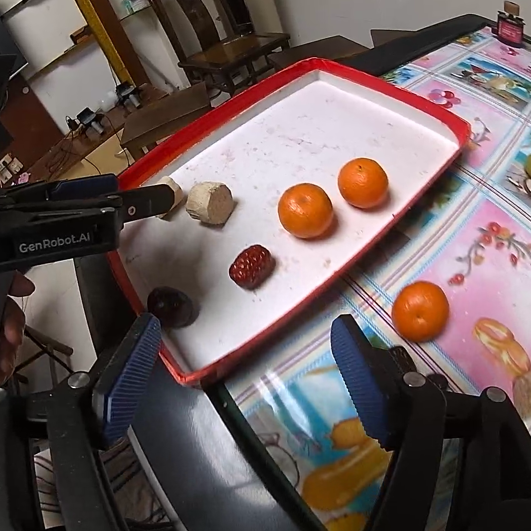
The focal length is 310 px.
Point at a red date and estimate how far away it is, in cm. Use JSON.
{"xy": [252, 267], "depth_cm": 19.2}
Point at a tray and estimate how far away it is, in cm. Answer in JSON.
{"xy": [386, 86], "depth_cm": 25.8}
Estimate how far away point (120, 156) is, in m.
1.542
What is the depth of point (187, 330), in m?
0.196
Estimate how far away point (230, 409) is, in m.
0.167
